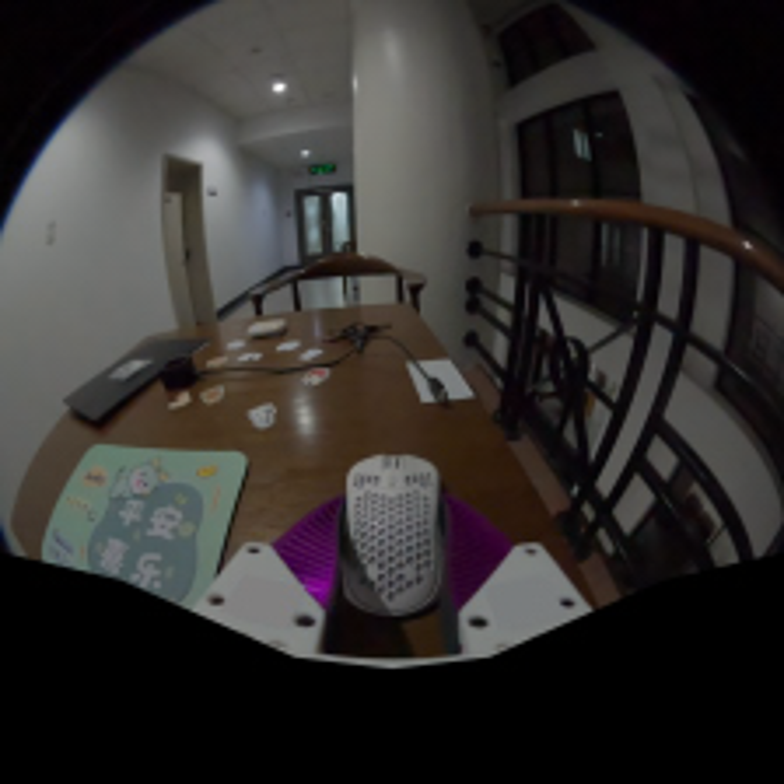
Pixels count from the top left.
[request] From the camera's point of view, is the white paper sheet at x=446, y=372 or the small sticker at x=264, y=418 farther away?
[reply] white paper sheet
